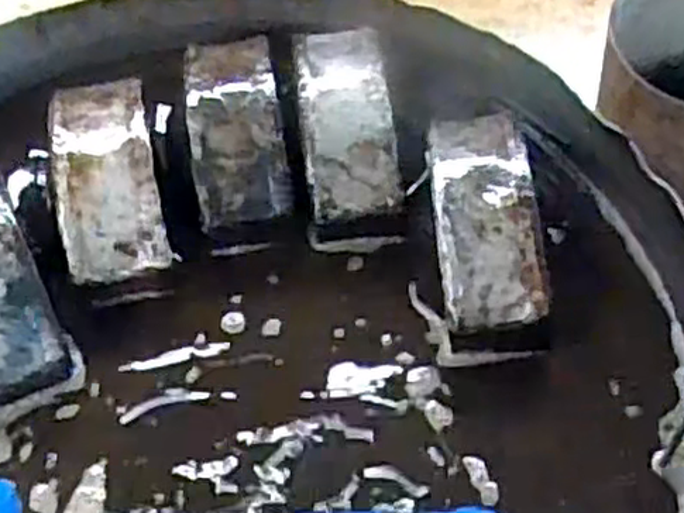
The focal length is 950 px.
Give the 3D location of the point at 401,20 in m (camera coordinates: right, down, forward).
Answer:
(0.041, -0.165, 0.663)

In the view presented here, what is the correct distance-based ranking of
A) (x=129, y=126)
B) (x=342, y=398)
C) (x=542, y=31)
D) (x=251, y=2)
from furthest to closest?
(x=542, y=31) > (x=251, y=2) > (x=129, y=126) > (x=342, y=398)

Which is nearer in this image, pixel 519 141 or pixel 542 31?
pixel 519 141

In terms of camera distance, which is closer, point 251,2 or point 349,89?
point 349,89

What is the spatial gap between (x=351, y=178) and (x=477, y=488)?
0.204m

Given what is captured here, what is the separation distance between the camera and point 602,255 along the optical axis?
615 millimetres

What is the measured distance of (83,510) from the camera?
0.529 meters

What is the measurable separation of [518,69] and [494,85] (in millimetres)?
19

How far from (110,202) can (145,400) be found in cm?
12.4

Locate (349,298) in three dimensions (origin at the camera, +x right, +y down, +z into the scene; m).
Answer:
(0.004, 0.026, 0.599)

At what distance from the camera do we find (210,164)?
1.995 feet

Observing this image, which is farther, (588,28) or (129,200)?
(588,28)

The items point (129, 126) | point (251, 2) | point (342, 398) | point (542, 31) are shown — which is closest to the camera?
point (342, 398)

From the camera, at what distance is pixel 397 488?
526 mm

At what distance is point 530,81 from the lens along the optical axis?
2.082ft

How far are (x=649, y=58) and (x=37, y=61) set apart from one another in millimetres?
740

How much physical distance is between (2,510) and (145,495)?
0.109 metres

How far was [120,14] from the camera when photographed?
0.695m

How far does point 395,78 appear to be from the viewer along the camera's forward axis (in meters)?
0.656

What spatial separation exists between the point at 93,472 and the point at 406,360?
193mm

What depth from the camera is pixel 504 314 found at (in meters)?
0.542

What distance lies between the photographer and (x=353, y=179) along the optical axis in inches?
23.49

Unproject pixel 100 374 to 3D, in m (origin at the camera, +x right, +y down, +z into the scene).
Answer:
(-0.147, 0.072, 0.579)
